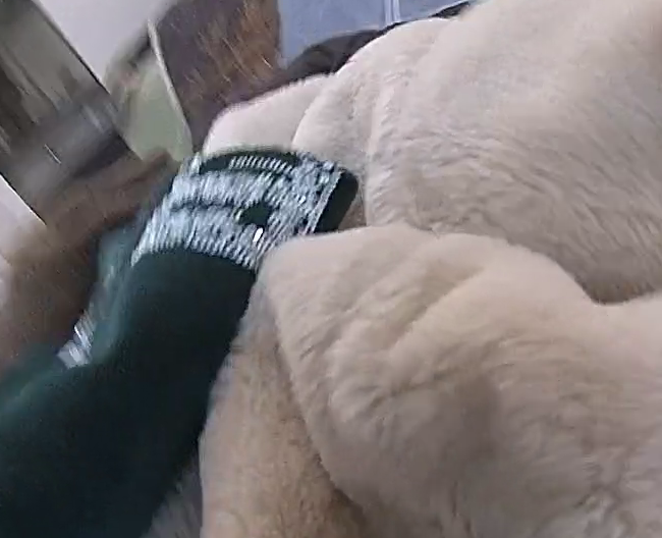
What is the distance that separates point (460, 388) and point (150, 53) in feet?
5.00

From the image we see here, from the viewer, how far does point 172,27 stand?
4.448 feet

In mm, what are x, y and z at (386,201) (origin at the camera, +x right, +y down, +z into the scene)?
(12, -15, 143)

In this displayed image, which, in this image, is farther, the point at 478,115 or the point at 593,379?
the point at 478,115

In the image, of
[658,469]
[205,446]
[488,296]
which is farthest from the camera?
[205,446]

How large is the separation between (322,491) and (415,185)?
69 millimetres

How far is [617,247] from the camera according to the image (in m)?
0.12

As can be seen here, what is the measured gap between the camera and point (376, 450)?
11.0cm

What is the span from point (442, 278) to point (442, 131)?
4.3 centimetres

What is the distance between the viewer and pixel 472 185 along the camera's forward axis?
13.3 centimetres

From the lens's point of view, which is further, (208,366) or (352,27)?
(352,27)

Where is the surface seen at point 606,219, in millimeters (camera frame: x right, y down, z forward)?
(55, -12, 119)

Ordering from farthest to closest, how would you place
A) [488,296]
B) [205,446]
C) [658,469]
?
[205,446], [488,296], [658,469]

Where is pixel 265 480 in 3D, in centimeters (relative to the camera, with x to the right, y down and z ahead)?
(-1.4, 4.2, 12.4)

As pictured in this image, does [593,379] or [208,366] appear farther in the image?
[208,366]

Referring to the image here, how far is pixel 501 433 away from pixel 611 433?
1.9 cm

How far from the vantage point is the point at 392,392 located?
108 millimetres

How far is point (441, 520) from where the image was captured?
0.11 m

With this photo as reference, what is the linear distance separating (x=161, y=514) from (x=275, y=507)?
3.5 cm

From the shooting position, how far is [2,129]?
104.42 inches

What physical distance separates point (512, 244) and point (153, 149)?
1.50m

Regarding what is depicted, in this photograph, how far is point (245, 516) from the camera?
0.400 ft

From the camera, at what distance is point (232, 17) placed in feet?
4.07
